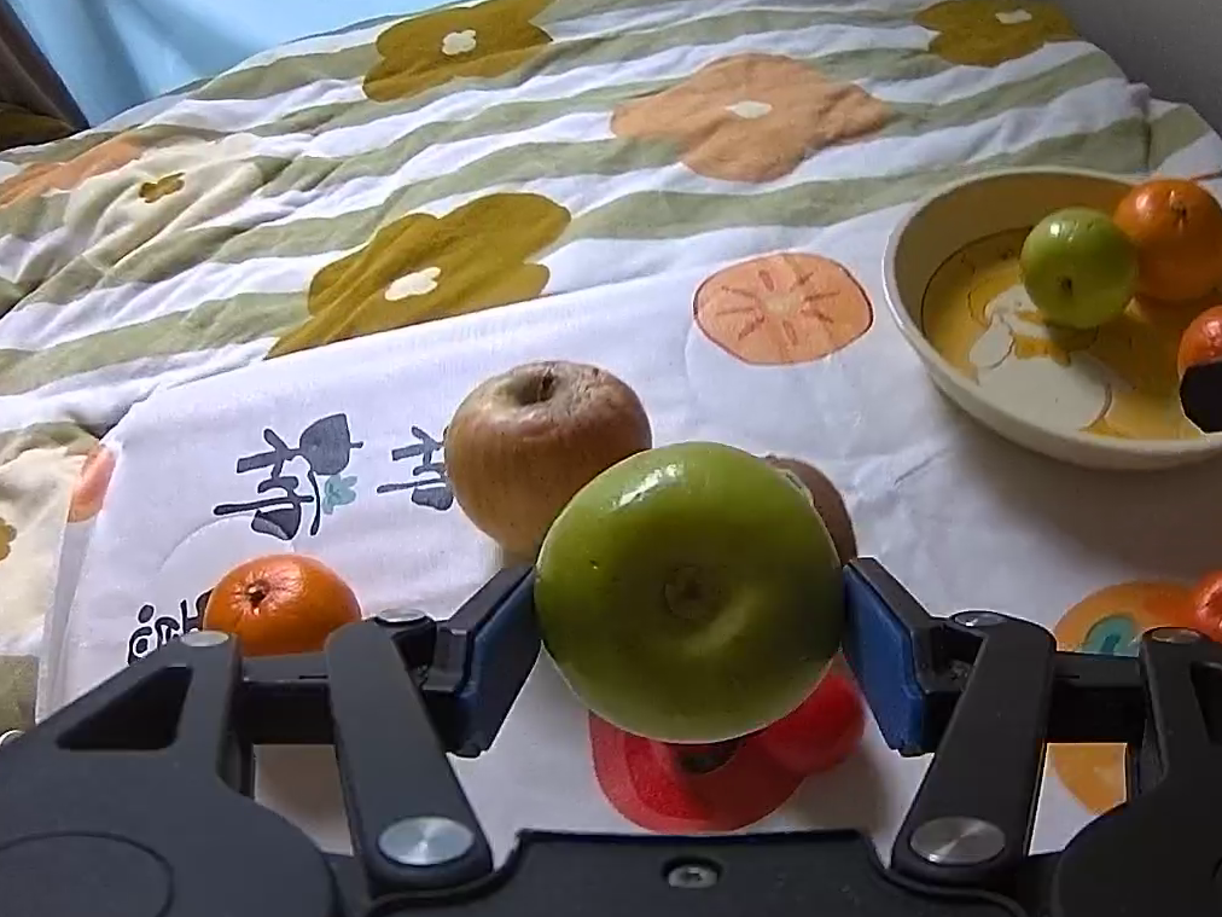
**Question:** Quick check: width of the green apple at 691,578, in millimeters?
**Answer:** 46mm

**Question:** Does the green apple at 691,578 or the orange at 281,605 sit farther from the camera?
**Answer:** the orange

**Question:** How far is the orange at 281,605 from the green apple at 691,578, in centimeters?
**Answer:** 19.8cm

